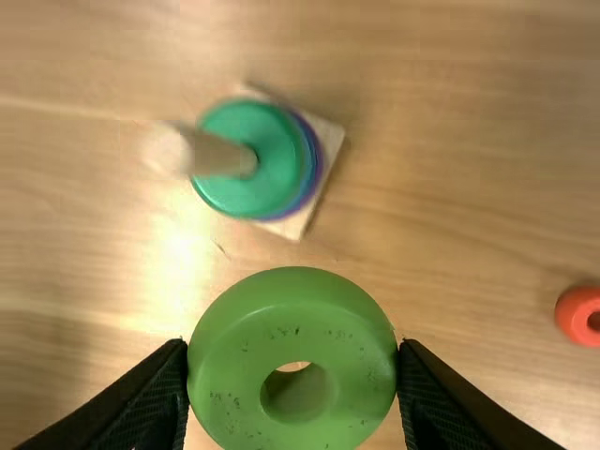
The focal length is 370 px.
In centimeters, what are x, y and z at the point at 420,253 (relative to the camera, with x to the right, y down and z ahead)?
(9.5, 2.0, 27.4)

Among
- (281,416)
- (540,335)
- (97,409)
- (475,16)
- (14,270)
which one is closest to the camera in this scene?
(97,409)

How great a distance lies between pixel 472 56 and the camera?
248 mm

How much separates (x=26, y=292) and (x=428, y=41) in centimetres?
37.0

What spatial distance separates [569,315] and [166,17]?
0.36 meters

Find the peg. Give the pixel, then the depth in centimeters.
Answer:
(220,157), 11.1 centimeters

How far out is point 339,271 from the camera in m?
0.28

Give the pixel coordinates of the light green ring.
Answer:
(291, 301)

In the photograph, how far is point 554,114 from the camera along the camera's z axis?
25.1cm

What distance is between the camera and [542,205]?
10.30 inches

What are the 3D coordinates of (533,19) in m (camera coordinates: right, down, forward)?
(0.161, -0.140, 0.242)

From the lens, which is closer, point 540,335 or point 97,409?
point 97,409

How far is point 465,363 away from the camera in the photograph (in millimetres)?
286

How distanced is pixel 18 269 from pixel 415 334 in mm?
329

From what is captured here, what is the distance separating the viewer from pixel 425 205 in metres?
0.27

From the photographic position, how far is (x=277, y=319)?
0.08m

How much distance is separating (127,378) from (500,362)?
0.981 ft

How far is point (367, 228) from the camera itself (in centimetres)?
27.3

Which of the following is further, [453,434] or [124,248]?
[124,248]
